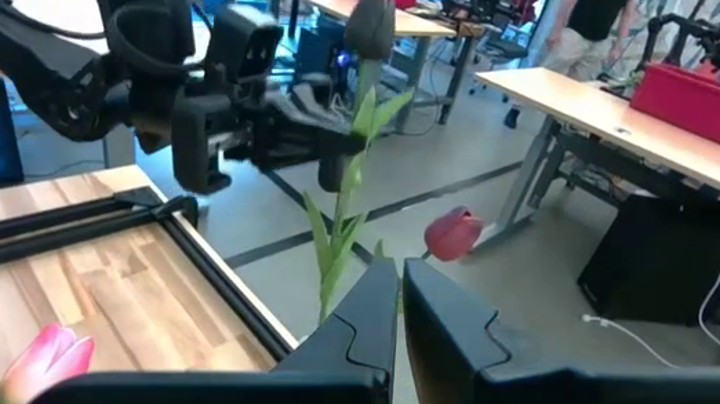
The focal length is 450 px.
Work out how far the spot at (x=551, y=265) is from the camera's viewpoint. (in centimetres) 238.9
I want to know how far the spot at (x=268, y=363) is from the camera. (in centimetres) 57.3
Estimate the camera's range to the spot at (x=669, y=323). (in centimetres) 215.7
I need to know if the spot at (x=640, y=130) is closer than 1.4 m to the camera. Nope.
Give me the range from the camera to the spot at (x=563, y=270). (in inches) 93.5
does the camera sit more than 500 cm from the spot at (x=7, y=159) Nope.
